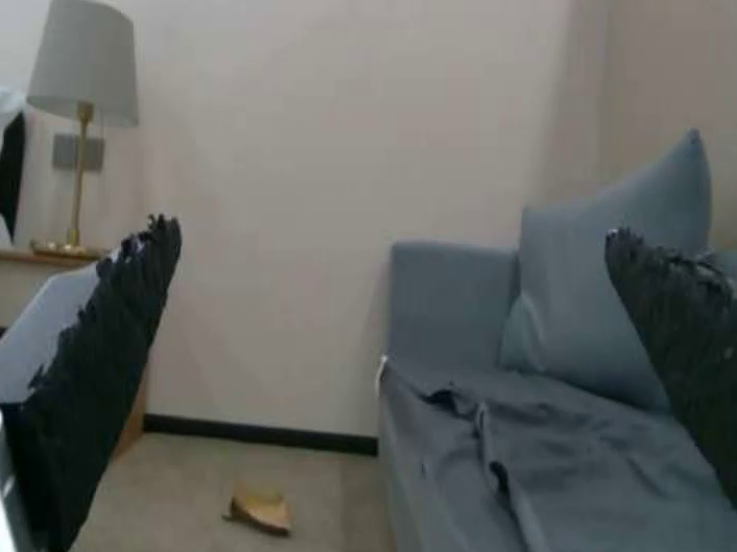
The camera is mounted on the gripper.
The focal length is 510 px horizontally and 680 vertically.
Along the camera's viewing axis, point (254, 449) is 175 cm out.
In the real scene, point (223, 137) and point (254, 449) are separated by 84 cm, point to point.
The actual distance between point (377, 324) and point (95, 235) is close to 104 cm.
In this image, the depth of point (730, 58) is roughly 133 cm.
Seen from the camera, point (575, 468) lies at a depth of 67 cm.
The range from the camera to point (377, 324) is 185 cm.
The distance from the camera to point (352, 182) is 185 cm.
